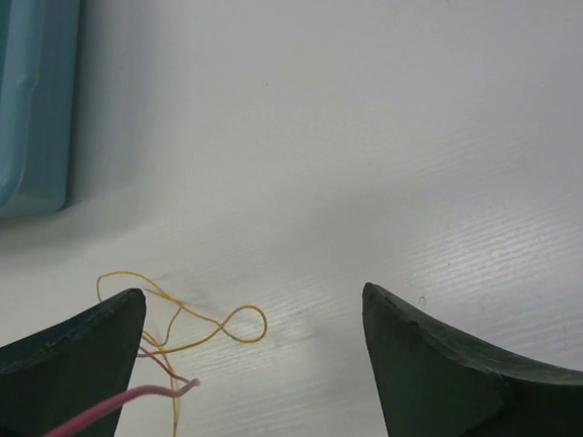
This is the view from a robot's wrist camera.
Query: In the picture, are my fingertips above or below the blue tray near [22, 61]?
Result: Below.
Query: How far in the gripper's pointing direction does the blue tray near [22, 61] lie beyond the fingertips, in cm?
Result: Approximately 17.2 cm.
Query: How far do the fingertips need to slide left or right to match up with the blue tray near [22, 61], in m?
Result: Left 0.149 m.
